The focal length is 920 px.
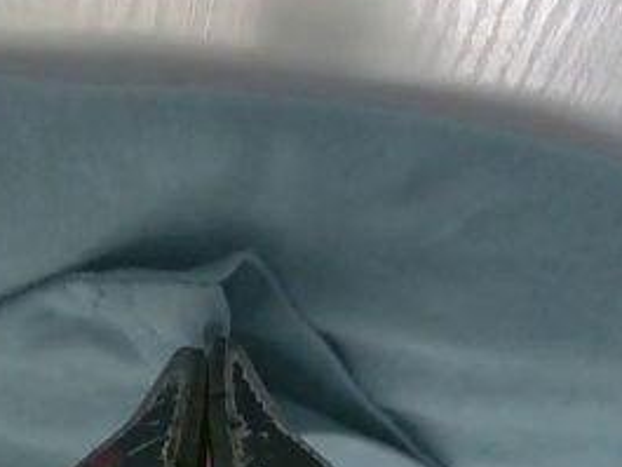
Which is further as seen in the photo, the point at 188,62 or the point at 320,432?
the point at 320,432

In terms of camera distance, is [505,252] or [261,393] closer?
[261,393]

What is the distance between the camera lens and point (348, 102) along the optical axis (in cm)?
14.7

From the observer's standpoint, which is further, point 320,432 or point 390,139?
point 320,432

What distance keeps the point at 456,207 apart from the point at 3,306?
7.7 cm

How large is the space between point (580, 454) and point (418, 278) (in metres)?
0.05

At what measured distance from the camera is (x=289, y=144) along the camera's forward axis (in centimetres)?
14.5

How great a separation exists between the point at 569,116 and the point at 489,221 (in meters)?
0.02

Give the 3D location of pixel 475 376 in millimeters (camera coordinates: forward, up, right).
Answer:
(161, -25, 28)

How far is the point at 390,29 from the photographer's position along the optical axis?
0.14m

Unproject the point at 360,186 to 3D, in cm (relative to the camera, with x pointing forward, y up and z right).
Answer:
(14.9, 0.8, 0.8)

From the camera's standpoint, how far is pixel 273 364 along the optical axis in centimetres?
16.3

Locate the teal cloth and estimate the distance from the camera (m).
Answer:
(541,306), 0.154 m

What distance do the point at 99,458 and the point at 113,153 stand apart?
0.199 feet

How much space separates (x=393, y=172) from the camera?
14.8cm

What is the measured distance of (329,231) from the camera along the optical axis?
0.15 metres

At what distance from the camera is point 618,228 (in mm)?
150

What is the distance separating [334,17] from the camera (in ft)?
0.47
